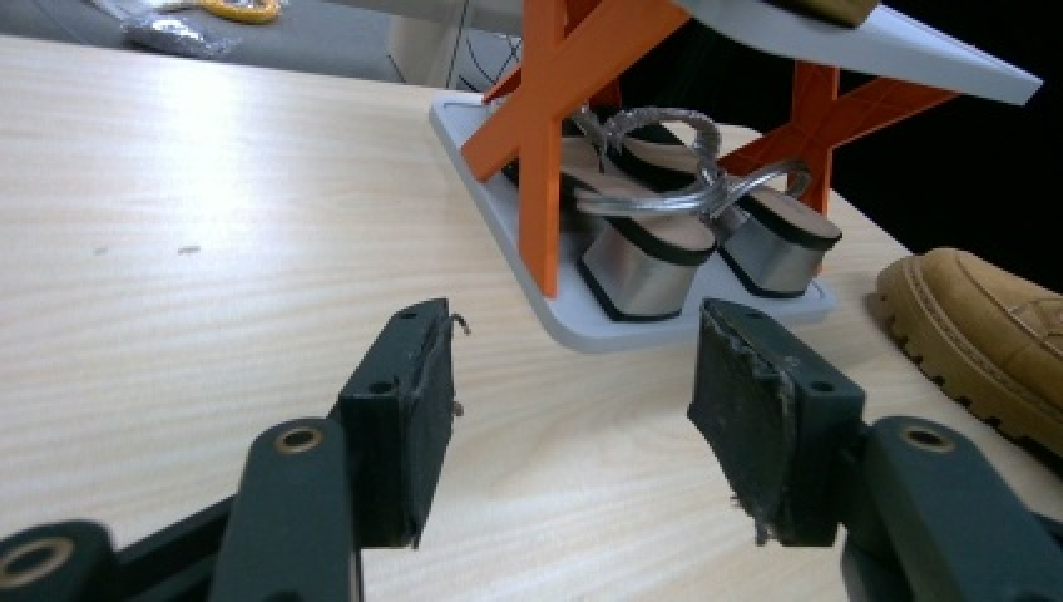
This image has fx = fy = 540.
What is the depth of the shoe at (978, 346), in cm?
36.5
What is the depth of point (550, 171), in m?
0.278
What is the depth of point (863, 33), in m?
0.197
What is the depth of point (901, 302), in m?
0.389
